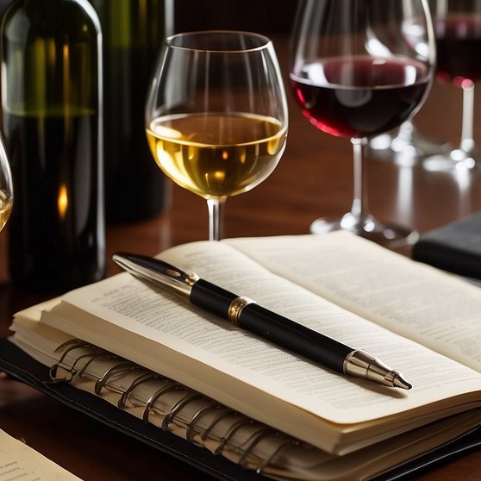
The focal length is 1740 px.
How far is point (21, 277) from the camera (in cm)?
107.9
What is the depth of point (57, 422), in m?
0.923
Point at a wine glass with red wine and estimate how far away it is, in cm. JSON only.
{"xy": [361, 67], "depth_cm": 112.7}
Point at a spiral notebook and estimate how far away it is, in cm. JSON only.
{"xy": [246, 437], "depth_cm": 85.8}
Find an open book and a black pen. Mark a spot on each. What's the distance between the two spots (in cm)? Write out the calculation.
Open book: at (302, 394), depth ≈ 85.5 cm
Black pen: at (264, 321), depth ≈ 91.7 cm
Gap across the image ≈ 3.8 cm
Depth gap = 91.7 - 85.5 = 6.2 cm
Total distance = sqrt(gap across the image^2 + depth gap^2) = sqrt(3.8^2 + 6.2^2) = 7.3 cm
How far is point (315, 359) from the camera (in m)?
0.893
